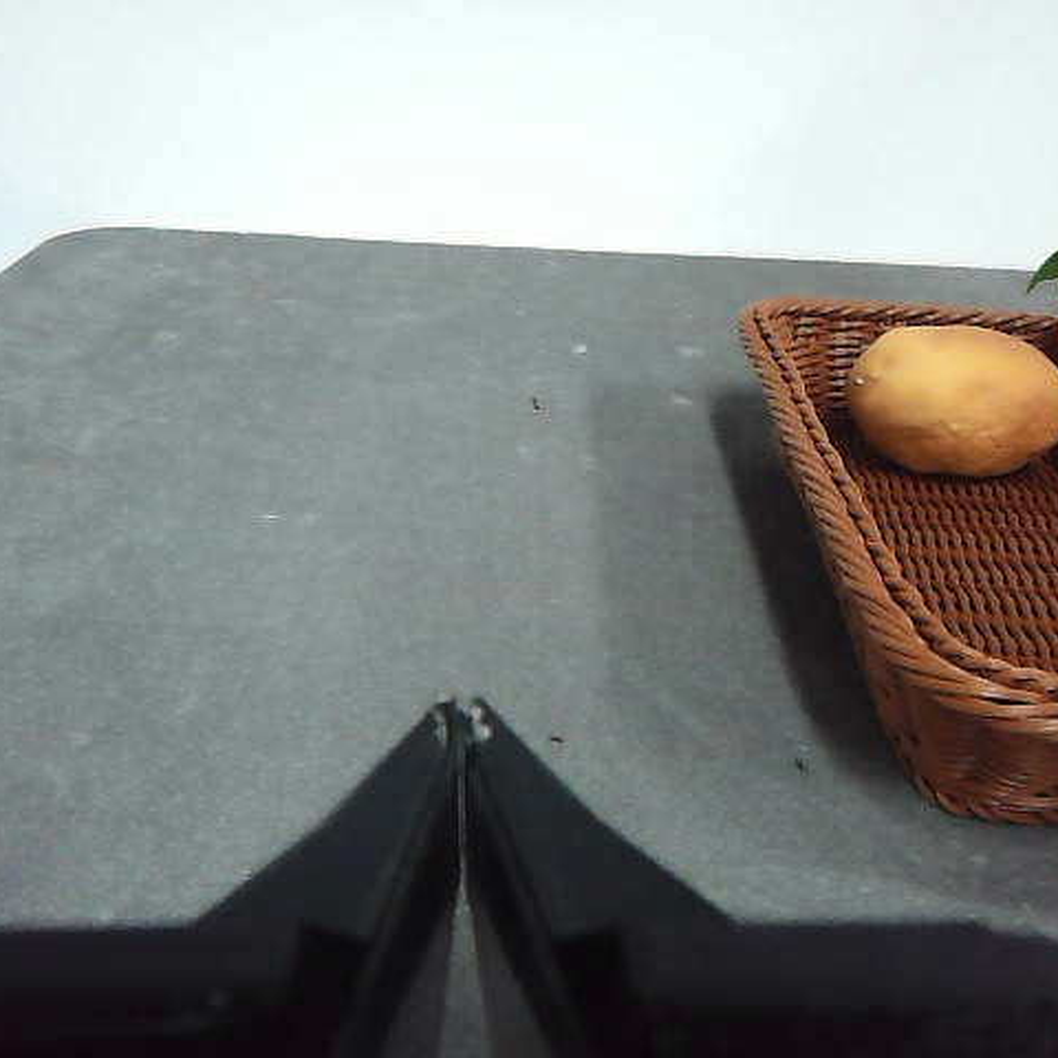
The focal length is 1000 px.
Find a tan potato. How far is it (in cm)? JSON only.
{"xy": [966, 402], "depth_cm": 39.1}
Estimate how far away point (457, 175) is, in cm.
71.3
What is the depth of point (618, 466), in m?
0.449
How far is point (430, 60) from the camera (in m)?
0.674
